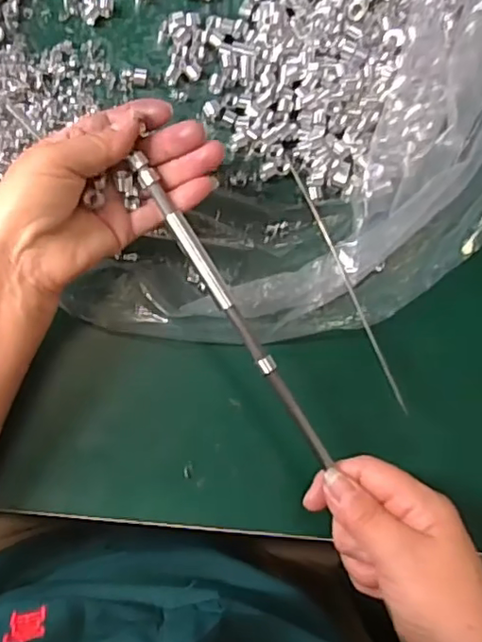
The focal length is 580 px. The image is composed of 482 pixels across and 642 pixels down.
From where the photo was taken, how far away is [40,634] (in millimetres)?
221

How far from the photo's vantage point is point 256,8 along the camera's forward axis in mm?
442

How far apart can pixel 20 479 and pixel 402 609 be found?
232 millimetres

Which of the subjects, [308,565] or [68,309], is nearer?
[68,309]

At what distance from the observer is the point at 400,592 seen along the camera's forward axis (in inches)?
13.03

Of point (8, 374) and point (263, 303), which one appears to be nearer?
point (8, 374)

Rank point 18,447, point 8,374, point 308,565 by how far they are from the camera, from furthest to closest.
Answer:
point 308,565, point 18,447, point 8,374

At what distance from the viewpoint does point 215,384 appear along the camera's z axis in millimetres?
402

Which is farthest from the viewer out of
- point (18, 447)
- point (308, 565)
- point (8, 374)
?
point (308, 565)

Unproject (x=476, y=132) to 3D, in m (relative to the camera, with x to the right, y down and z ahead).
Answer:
(0.154, -0.130, 0.447)

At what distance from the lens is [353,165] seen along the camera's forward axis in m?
0.44

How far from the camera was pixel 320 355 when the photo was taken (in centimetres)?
42.7

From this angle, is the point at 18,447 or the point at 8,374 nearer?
the point at 8,374

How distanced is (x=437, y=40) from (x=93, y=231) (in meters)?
0.29

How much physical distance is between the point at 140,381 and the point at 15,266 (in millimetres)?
122

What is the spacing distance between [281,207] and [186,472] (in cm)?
19.8

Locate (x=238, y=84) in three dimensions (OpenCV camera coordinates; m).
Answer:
(-0.007, -0.172, 0.433)

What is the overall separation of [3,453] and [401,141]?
0.35 meters

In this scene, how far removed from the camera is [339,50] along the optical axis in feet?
1.47

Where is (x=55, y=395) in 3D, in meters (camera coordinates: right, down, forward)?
(-0.129, 0.051, 0.375)

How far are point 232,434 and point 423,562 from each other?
5.22 inches

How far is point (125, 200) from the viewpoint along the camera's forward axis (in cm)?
34.7

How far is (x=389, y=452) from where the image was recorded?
42.9cm
